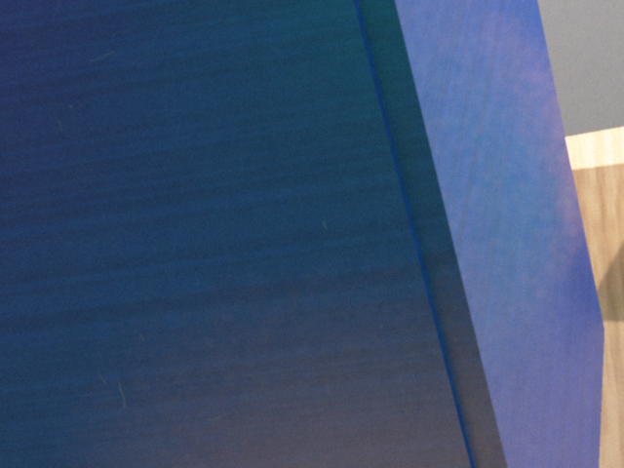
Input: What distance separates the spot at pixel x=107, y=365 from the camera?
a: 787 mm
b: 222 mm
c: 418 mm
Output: c
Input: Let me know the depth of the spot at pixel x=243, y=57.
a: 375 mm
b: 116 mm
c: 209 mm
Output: a
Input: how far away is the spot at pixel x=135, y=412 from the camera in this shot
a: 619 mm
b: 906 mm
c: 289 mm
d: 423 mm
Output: d
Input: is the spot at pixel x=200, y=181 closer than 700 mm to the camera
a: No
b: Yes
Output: b
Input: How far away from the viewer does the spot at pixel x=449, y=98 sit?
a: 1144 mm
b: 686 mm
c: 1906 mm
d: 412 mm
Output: d
